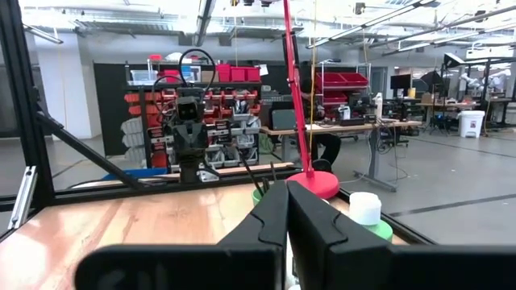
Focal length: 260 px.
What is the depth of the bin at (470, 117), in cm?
501.3
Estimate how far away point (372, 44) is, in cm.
504.1
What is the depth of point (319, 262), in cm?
6.3
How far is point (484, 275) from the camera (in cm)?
3.5
